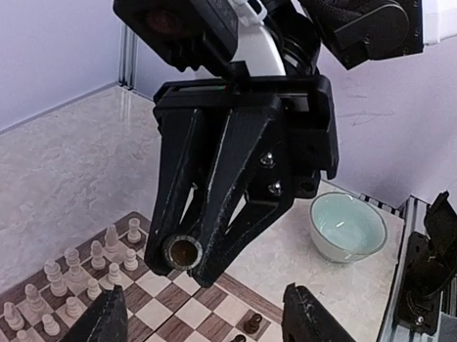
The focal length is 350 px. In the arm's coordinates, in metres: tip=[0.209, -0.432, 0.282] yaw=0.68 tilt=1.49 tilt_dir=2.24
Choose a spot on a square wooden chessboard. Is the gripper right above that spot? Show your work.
Square wooden chessboard: pixel (184, 322)
Where the gripper would land: below the image
Error right in the image ≈ 0.016 m
Error up in the image ≈ 0.125 m
Image right, in the arm's axes = (cos(yaw), sin(yaw)) = (cos(0.68), sin(0.68)) = (0.778, 0.629)
Image up, in the arm's axes = (-sin(yaw), cos(yaw)) = (-0.629, 0.778)
Move = error right × image right + error up × image up = 0.016 × (0.778, 0.629) + 0.125 × (-0.629, 0.778) = (-0.066, 0.107) m
Goal = tip + move = (0.209, -0.432) + (-0.066, 0.107) = (0.143, -0.325) m
Length of the move = √((-0.066)² + 0.107²) = 0.126 m
Lined up (within 0.02 m)? 0.126 ≥ 0.02, so no
